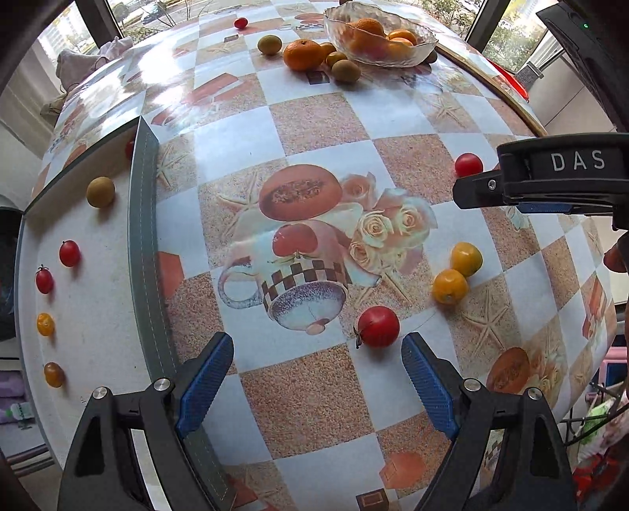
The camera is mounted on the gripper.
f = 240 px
The grey-rimmed tray appears at a camera distance of 13 centimeters.
The width across the red tomato works out to 2 centimeters.
A straight line from the grey-rimmed tray at (147, 235) to the red tomato at (377, 327) would be 15 centimeters long.
Measured from the camera, the red tomato is 12 centimeters away.
